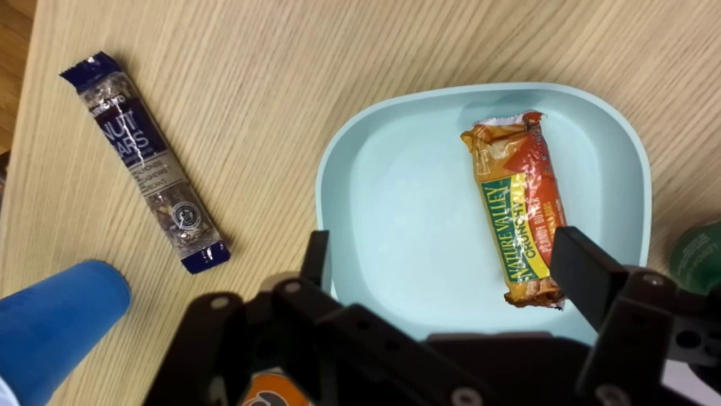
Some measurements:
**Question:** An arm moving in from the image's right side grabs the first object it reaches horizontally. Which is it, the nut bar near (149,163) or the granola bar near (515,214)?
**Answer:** the granola bar

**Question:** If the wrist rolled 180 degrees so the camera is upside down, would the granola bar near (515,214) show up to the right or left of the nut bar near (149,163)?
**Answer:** left

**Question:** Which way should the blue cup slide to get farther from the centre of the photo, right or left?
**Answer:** left

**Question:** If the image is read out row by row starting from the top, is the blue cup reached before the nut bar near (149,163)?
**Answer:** no

